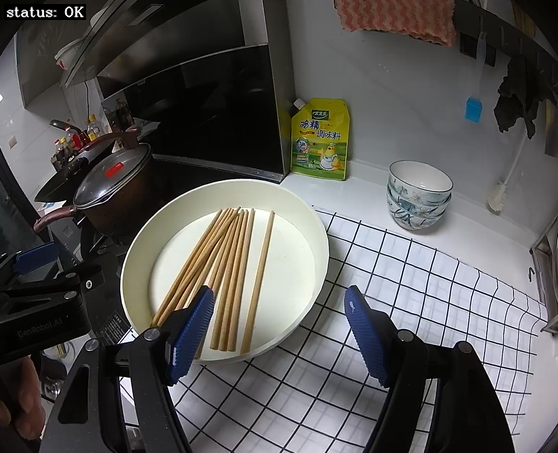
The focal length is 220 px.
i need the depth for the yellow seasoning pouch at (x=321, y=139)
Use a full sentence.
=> The distance between the lens and the yellow seasoning pouch at (x=321, y=139) is 17.3 in.
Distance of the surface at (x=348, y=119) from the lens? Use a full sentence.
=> The camera sees the surface at (x=348, y=119) at a depth of 15.5 in.
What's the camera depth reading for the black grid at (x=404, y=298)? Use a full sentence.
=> The black grid at (x=404, y=298) sits 10.8 in from the camera.
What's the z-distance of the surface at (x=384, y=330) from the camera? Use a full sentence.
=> Looking through the camera, the surface at (x=384, y=330) is about 3.0 in away.
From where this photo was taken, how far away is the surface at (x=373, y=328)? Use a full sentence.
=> From the viewpoint of this photo, the surface at (x=373, y=328) is 3.1 in away.
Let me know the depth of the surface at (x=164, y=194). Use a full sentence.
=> The depth at the surface at (x=164, y=194) is 15.8 in.
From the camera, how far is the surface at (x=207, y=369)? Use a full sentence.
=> The z-distance from the camera to the surface at (x=207, y=369) is 9.2 in.
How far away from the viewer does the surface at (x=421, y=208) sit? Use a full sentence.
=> In this image, the depth of the surface at (x=421, y=208) is roughly 11.5 in.
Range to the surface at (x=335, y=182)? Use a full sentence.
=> The camera is separated from the surface at (x=335, y=182) by 18.5 in.
